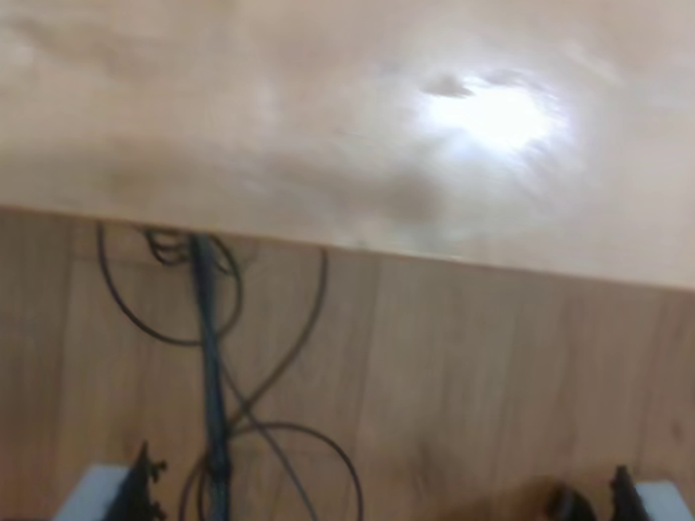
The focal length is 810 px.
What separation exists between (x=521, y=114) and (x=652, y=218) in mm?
49

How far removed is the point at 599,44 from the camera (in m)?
0.227

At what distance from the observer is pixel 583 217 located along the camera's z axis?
235 millimetres

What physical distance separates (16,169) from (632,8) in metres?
0.176

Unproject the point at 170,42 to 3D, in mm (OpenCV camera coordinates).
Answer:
(-48, -59, 226)

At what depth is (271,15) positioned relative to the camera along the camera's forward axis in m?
0.226

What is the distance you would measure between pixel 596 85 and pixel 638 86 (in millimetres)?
12

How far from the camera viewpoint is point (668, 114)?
0.230 meters

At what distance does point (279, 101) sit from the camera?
22.9 centimetres

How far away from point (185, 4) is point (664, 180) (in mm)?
143

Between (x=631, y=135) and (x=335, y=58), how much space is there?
0.284 feet

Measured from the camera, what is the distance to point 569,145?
0.759 ft

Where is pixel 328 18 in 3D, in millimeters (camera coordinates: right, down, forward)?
(-5, -66, 226)

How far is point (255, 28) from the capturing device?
226mm

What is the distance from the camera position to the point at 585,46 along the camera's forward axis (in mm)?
227

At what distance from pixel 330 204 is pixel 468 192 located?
0.130 ft

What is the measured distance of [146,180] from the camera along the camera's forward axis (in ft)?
0.762

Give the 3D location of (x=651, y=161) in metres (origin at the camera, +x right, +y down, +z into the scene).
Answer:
(0.087, -0.028, 0.232)
